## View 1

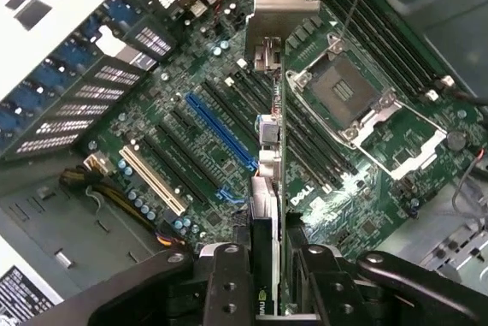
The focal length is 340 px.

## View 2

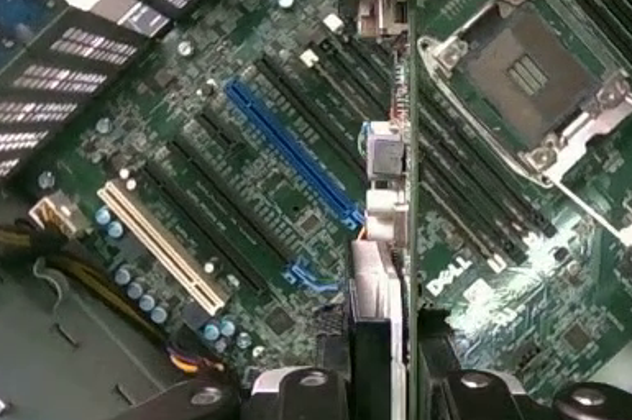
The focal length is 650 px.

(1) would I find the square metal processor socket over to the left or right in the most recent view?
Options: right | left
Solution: right
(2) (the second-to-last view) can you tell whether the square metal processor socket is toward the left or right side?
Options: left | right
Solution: right
